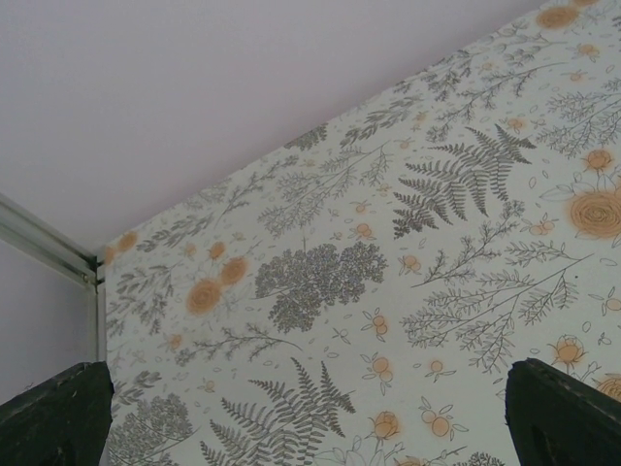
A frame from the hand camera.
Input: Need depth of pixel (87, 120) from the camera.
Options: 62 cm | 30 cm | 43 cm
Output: 43 cm
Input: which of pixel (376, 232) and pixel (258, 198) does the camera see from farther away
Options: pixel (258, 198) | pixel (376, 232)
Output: pixel (258, 198)
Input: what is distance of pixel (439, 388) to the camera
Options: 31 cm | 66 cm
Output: 31 cm
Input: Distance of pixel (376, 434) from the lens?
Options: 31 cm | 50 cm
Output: 31 cm
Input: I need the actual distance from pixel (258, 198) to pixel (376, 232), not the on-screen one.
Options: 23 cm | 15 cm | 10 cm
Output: 15 cm
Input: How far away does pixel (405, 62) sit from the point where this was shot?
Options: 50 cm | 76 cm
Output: 50 cm
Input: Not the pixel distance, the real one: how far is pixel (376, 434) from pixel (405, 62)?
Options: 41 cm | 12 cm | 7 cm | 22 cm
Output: 41 cm
